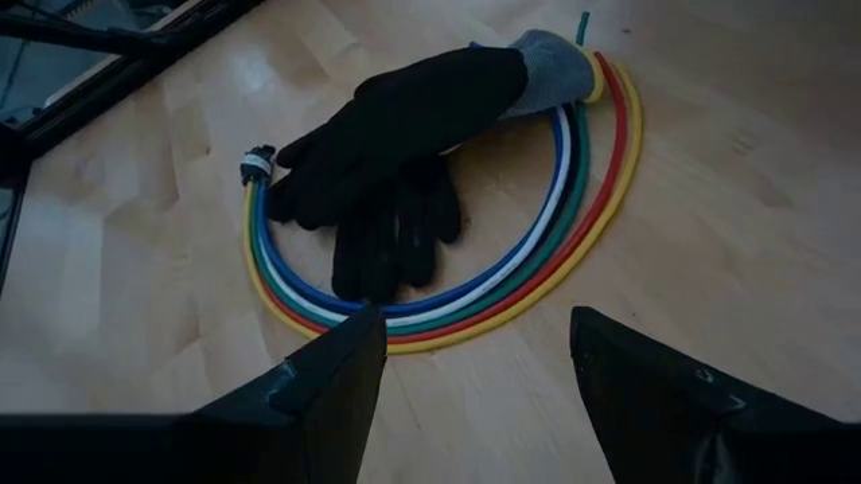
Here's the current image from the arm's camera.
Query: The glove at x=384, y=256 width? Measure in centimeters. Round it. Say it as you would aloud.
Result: Nine centimetres.
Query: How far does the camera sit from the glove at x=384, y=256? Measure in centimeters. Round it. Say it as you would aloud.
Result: Twenty-five centimetres.
